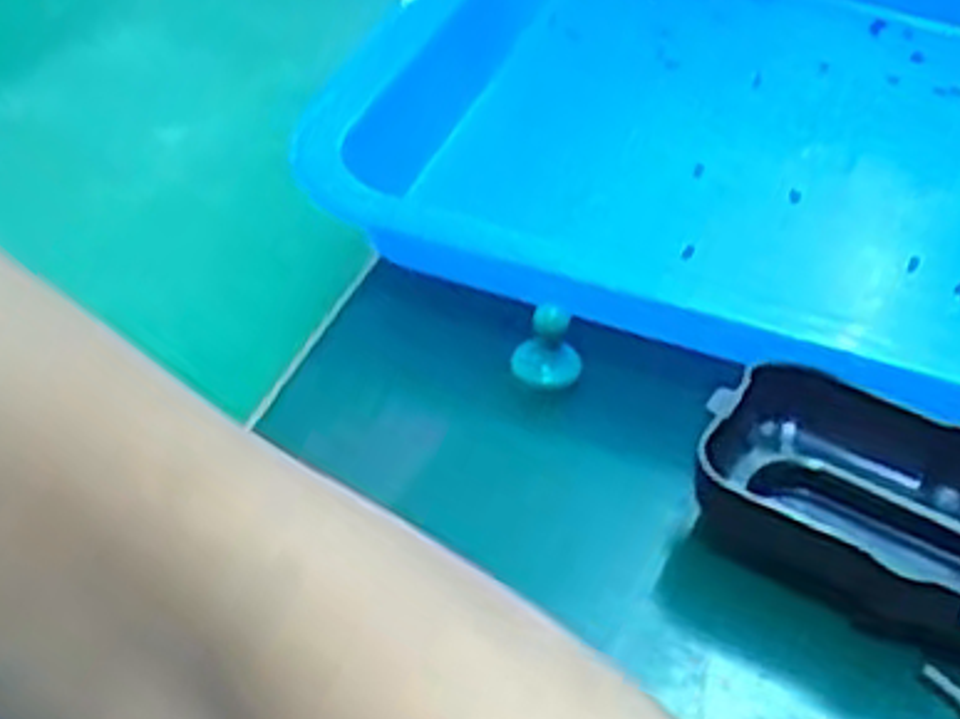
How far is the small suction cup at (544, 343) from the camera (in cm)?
38.9
